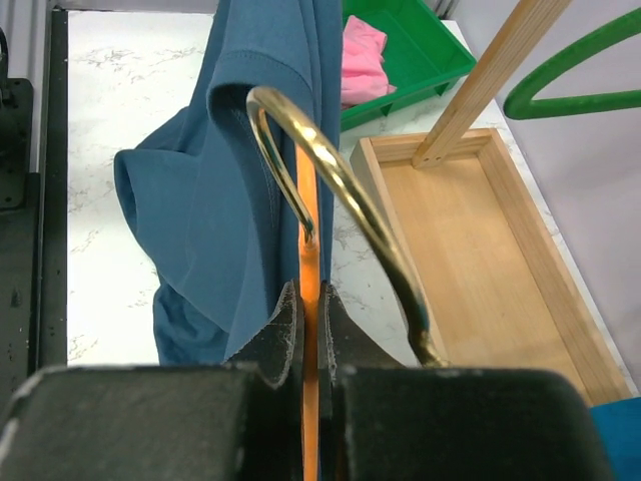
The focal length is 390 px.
(1) What depth would a depth sensor at the camera report for the spot at pixel [68, 110] (cm)? Answer in a sentence.
Solution: The scene depth at the spot at pixel [68, 110] is 53.6cm.
(2) depth of the spot at pixel [463, 15] relative to the spot at pixel [27, 306], how much more
Give it in cm. Answer in a sentence.
Solution: The front-to-back separation from the spot at pixel [27, 306] back to the spot at pixel [463, 15] is 35.7cm.
(3) Tell me how much more distant the spot at pixel [468, 338] is than the spot at pixel [145, 164]. Give it in cm. Answer in a sentence.
Solution: The extra depth of the spot at pixel [468, 338] over the spot at pixel [145, 164] is 7.7cm.
(4) how much further back is the spot at pixel [50, 129] compared to the spot at pixel [295, 358]
Give it in cm. Answer in a sentence.
Solution: The distance from the camera to the spot at pixel [50, 129] exceeds that to the spot at pixel [295, 358] by 44.1cm.
(5) Length of the straight line joining the spot at pixel [463, 15] and the spot at pixel [50, 129] (cm)? Answer in a sentence.
Solution: The direct distance between the spot at pixel [463, 15] and the spot at pixel [50, 129] works out to 76.8cm.
(6) Can you estimate how far the spot at pixel [468, 338] is from the spot at pixel [68, 110] (cm)? Answer in a sentence.
Solution: The distance of the spot at pixel [68, 110] from the spot at pixel [468, 338] is about 62.5cm.
